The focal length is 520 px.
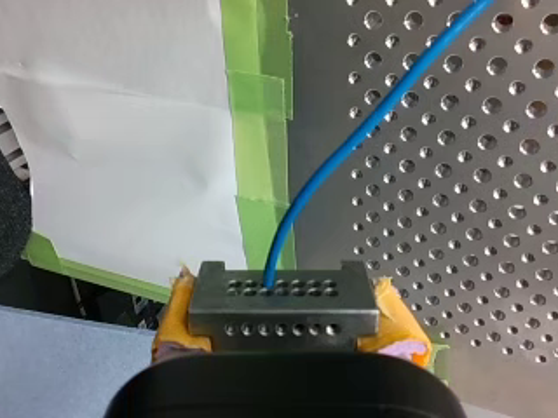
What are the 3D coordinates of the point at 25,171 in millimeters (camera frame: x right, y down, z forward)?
(-258, -38, 534)

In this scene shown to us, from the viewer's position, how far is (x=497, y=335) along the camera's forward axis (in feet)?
1.15

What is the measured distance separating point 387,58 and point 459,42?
0.04 m

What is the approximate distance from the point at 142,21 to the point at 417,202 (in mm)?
204

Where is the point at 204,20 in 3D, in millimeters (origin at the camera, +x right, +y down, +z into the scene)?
(-43, -109, 307)

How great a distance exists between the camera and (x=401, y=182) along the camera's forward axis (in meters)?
0.31

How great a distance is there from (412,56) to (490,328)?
185mm

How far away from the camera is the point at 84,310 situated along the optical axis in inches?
36.01

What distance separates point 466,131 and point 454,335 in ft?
0.51

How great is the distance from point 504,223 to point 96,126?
1.002 feet

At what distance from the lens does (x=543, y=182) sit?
274mm

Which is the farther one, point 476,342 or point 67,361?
point 67,361

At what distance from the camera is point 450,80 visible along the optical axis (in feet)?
0.87

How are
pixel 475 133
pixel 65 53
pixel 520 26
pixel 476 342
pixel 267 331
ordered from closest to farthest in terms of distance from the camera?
pixel 267 331 < pixel 520 26 < pixel 475 133 < pixel 476 342 < pixel 65 53

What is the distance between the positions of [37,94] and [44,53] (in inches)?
1.89

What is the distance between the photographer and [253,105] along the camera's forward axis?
1.065 feet

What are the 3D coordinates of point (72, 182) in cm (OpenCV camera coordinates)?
(-18.9, -2.5, 47.9)

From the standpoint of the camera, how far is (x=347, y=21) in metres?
0.27

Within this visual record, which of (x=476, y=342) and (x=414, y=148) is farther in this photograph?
(x=476, y=342)

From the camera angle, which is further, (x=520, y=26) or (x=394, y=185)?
(x=394, y=185)

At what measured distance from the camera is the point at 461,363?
372 millimetres

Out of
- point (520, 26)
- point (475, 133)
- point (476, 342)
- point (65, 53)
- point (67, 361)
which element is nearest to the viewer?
point (520, 26)

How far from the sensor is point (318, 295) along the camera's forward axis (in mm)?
126
